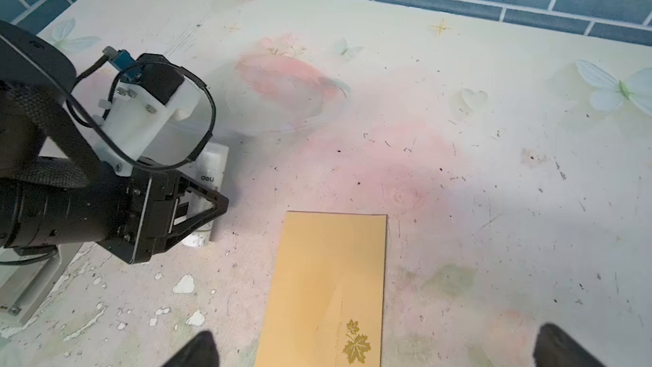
Operator: How far does the hand have to reach forward to get level with the grey metal bracket at (20, 285)?
Robot: 0.166 metres
Operator: Estimate the straight-line distance from the gripper tips to the gold leaf emblem at (356, 347).
Robot: 0.219 metres
Operator: How big is the sideways gap from the hand to the grey metal bracket at (20, 285), and which way?
Robot: Left: 0.333 metres
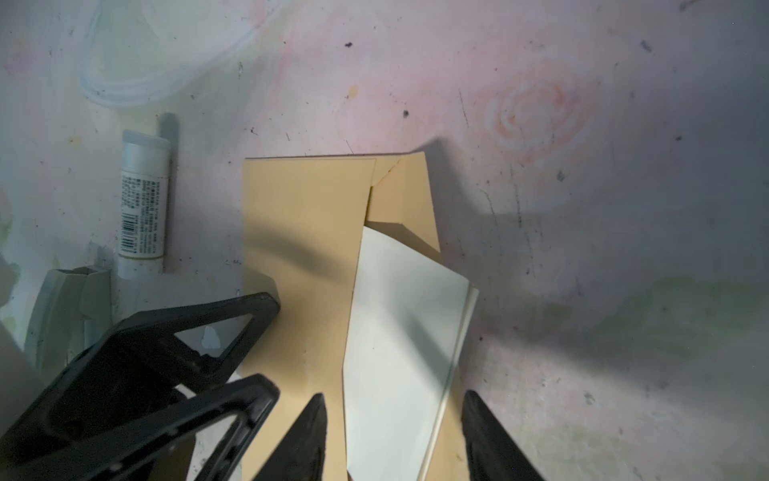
Operator: How far does the hand have to reach forward to get level with the envelope?
Robot: 0.088 metres
Operator: Estimate the straight-line distance from the gripper tips to the letter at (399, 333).
Robot: 0.036 metres
Operator: How big is the sideways gap from the hand to the envelope, and which way?
Robot: Left: 0.053 metres
